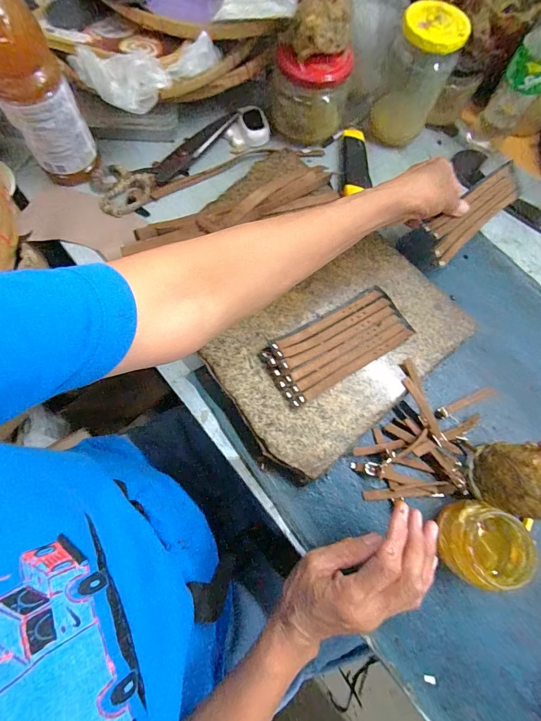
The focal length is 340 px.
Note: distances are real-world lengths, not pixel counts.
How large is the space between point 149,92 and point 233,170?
0.406ft

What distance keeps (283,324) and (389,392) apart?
0.425ft

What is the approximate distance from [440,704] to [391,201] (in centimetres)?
43.6

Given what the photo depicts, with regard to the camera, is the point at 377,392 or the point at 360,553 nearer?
the point at 360,553

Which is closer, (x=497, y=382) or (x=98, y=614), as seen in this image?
(x=98, y=614)

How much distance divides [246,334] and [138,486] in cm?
21.0

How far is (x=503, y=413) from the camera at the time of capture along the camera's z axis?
36.7 centimetres

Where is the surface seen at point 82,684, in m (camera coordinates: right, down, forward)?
(-0.105, 0.182, 0.189)

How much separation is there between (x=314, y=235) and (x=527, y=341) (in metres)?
0.30

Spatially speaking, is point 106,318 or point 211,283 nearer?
point 106,318

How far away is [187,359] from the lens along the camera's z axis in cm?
36.8

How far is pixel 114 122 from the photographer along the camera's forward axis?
431 millimetres

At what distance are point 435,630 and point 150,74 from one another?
606 mm

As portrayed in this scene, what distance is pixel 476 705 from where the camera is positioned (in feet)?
0.94

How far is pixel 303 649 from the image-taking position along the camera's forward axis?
0.29 m

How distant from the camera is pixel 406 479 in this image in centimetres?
33.3

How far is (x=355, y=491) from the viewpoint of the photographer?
34.0 centimetres

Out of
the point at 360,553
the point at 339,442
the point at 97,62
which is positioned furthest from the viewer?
the point at 97,62

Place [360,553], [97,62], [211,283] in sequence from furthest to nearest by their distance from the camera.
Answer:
[97,62], [360,553], [211,283]

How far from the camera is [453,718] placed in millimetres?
282

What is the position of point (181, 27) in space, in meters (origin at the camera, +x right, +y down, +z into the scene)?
(-0.099, -0.373, 0.379)

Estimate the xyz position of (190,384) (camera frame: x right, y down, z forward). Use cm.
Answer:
(-8.7, 2.6, 36.5)

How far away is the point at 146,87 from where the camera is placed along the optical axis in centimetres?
36.4
